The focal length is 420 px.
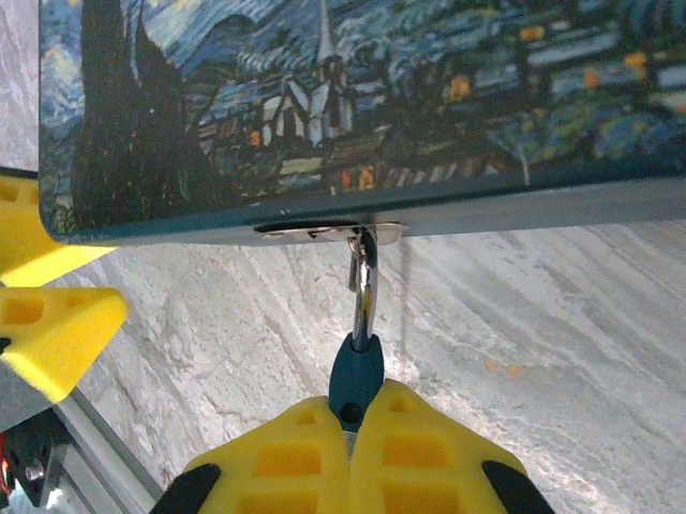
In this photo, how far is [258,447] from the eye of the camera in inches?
2.73

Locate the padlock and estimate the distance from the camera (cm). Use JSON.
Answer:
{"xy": [355, 369], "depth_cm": 9.0}

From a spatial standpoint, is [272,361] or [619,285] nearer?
[619,285]

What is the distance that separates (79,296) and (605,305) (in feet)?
0.60

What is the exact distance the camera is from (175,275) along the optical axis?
0.22 metres

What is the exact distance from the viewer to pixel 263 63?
0.08 meters

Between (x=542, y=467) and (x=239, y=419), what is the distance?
0.436 ft

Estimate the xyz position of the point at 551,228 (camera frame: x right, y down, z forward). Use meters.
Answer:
(0.062, -0.008, 0.124)

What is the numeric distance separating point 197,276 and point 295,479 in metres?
0.17

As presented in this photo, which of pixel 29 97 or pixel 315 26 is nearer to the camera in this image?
pixel 315 26

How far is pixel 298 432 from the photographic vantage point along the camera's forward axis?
73 mm

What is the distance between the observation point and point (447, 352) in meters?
0.14

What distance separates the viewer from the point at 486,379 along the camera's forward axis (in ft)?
0.45

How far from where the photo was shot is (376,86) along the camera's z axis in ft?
0.22

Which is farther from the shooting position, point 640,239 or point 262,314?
point 262,314

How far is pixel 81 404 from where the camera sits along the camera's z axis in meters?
0.28

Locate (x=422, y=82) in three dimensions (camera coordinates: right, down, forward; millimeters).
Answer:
(12, -27, 64)
